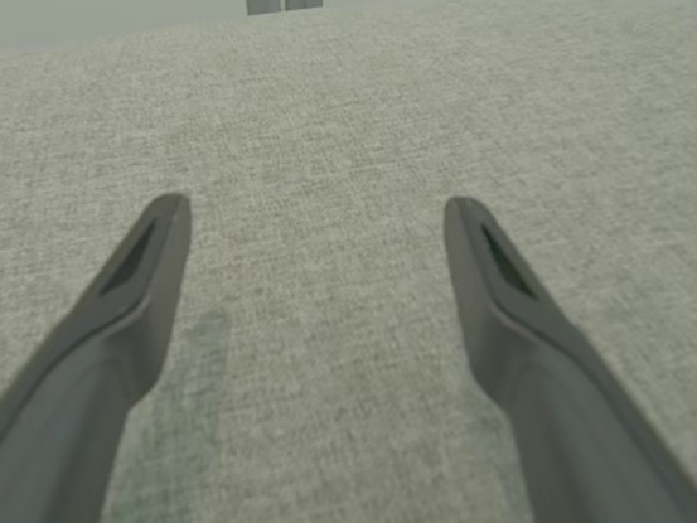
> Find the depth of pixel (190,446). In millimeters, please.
99 millimeters.
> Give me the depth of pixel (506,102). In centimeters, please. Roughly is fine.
18 centimeters.
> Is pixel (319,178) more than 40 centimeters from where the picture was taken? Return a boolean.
False
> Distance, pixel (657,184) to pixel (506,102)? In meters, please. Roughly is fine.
0.05 meters.
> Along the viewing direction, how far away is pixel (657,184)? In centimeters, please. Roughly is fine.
15 centimeters.
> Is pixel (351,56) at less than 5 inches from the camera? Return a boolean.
False
